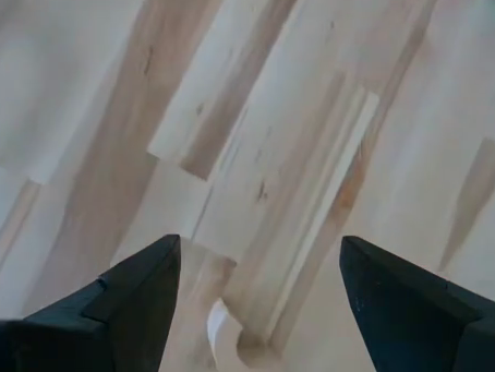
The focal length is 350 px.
| L/R of the light wood arch block at 224,331 w.r.t. gripper | Left |
| measured depth of the light wood arch block at 224,331 | 215 millimeters |
| TCP vertical move in camera frame for the light wood arch block at 224,331 | Down |
